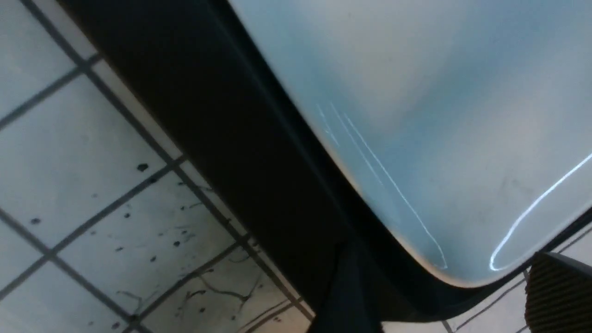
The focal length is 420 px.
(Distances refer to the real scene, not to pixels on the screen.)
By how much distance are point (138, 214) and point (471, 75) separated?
123mm

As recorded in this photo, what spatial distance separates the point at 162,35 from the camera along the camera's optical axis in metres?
0.104

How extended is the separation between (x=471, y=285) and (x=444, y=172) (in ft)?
0.136

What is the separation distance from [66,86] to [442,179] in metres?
0.127

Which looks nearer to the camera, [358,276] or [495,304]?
[358,276]

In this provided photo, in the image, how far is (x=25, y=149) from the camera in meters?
0.120

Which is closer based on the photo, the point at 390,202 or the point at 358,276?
the point at 358,276

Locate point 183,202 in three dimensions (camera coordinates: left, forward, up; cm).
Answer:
(3.8, 14.0, -1.0)

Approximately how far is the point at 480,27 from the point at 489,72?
1.6 cm

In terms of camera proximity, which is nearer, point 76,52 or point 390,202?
point 76,52

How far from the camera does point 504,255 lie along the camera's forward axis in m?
0.156

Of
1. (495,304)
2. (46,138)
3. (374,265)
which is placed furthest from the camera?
(495,304)

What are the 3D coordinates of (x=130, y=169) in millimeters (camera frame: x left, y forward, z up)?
(52, 131, 1)

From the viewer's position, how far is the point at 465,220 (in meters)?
0.158

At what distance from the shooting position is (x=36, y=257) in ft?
0.432

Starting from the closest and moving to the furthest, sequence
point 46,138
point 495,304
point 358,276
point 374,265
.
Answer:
1. point 358,276
2. point 46,138
3. point 374,265
4. point 495,304

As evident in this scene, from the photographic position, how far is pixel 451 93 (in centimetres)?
14.7

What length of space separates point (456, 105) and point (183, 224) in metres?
0.104

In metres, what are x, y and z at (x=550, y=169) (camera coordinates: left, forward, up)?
(-0.100, 0.166, 0.001)

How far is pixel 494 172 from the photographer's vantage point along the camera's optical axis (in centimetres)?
16.2

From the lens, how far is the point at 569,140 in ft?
0.547

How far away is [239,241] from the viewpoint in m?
0.152

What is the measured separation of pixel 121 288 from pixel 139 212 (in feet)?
0.098
